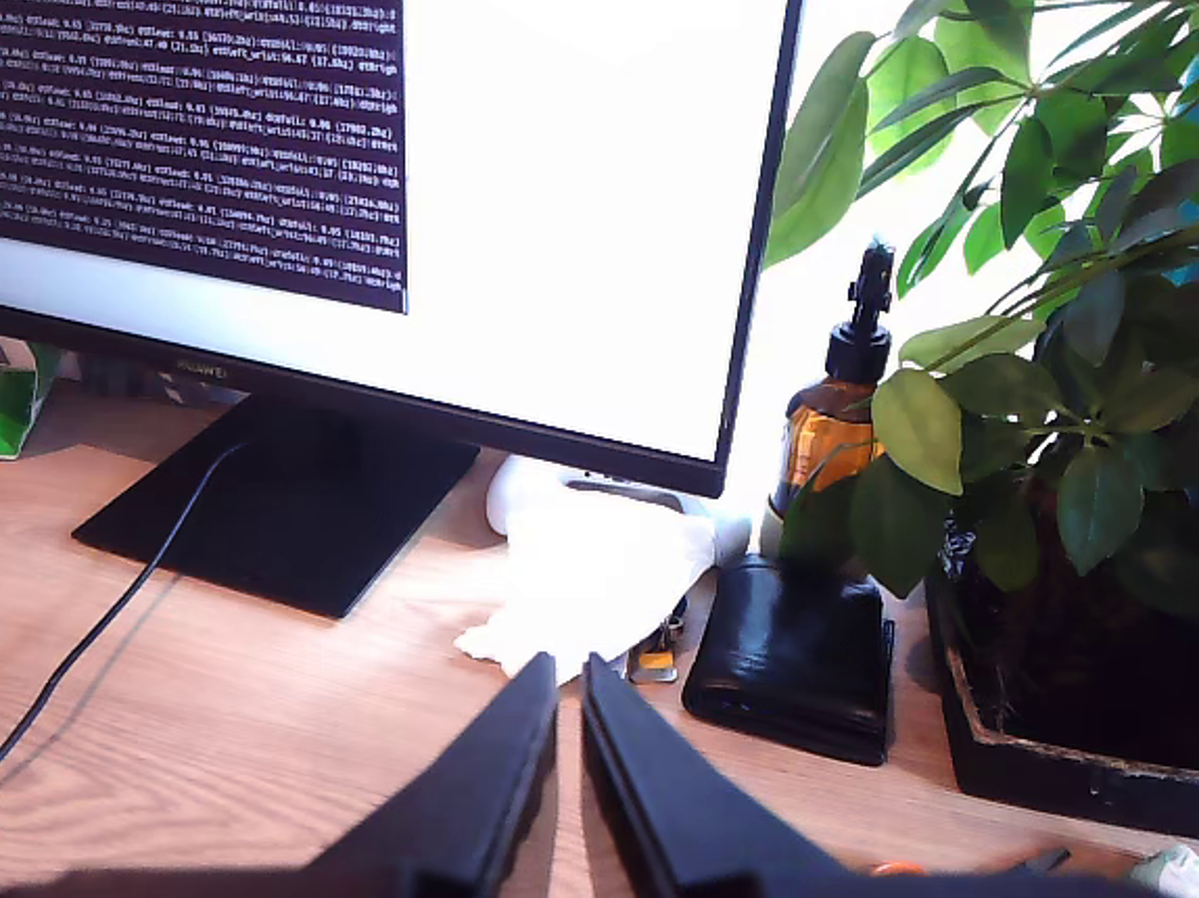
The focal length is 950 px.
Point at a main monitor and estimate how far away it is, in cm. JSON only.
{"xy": [439, 214], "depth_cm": 41.2}
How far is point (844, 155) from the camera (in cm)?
37.3
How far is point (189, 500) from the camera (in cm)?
58.8
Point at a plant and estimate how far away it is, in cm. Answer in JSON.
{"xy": [1078, 433], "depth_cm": 33.6}
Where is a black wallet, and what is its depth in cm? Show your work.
Pixel: (792, 669)
Endpoints: (705, 631), (889, 677)
Apparent span = √((889 − 705)² + (677 − 631)²) = 190 px
Physical span ≈ 8.9 cm
Depth = focal length × physical span / apparent span = 950 × 8.9 / 190 = 44.5 cm
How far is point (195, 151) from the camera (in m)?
0.444
